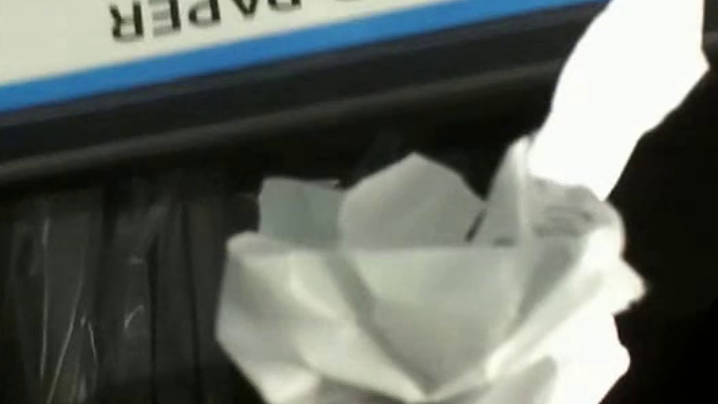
- how far away is the spot at (155, 83) from the camera in this shot
A) 55.5 centimetres
B) 19.8 centimetres
C) 33.2 centimetres
D) 92.8 centimetres
- C
- Tell me how far it is between the crumpled white paper at (409, 312) and the spot at (558, 284).
A) 0.5 centimetres
B) 1.0 centimetres
C) 2.0 centimetres
- C
- Compute the depth of the crumpled white paper at (409, 312) in camera coordinates.
A) 14.3 centimetres
B) 6.6 centimetres
- A
